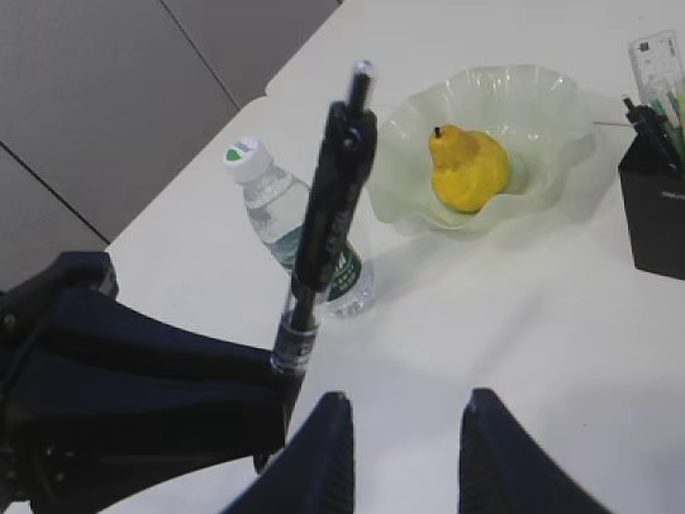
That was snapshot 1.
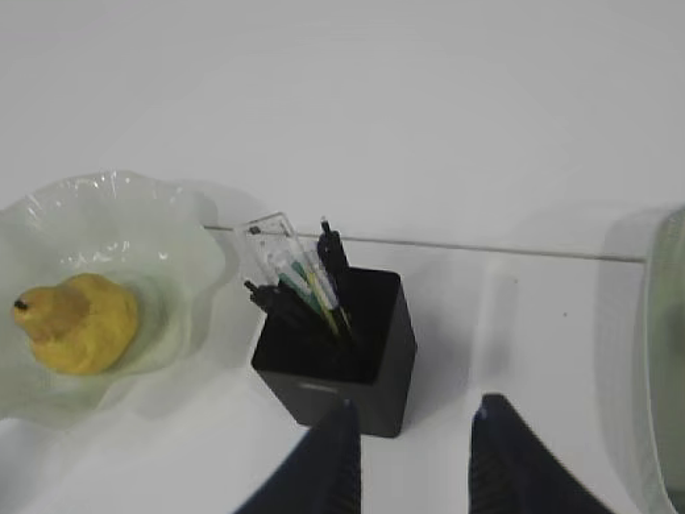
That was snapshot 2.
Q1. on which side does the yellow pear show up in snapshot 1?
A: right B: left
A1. A

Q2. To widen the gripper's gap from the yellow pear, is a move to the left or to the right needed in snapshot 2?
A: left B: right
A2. B

